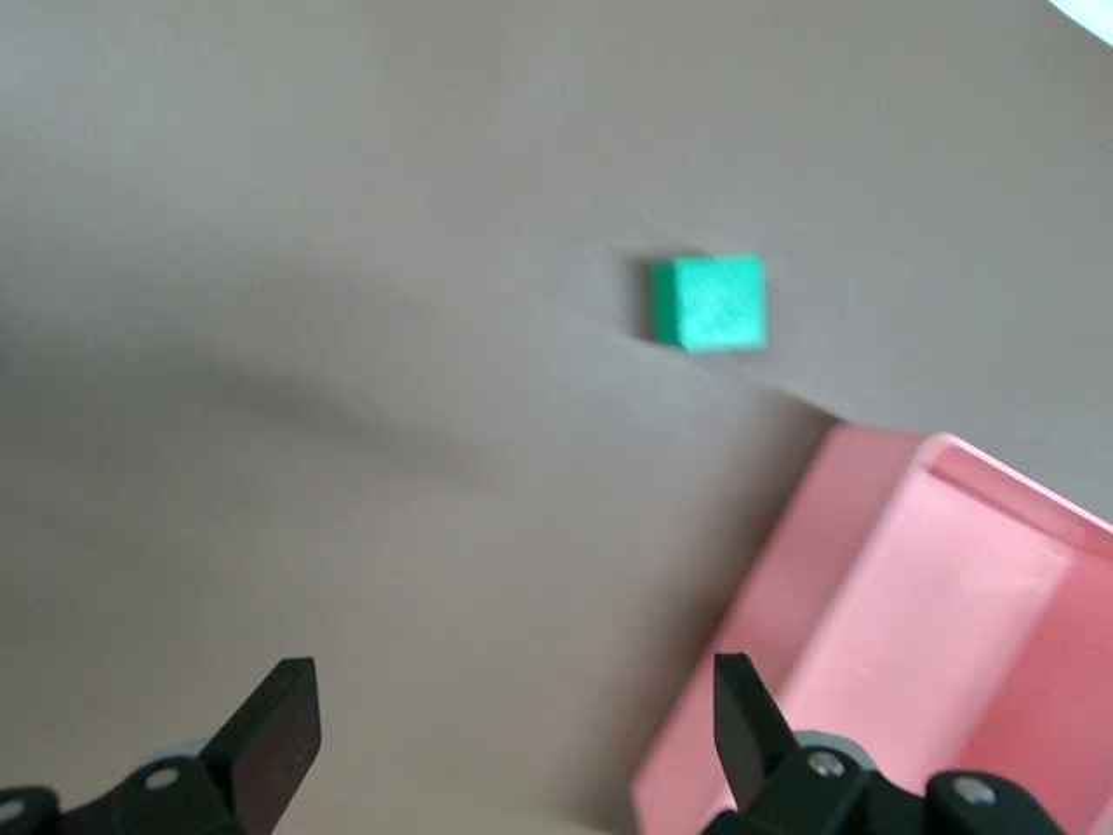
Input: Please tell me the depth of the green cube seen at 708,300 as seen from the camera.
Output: I'd estimate 36.5 cm.
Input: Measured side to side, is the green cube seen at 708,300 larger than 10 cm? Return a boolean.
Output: false
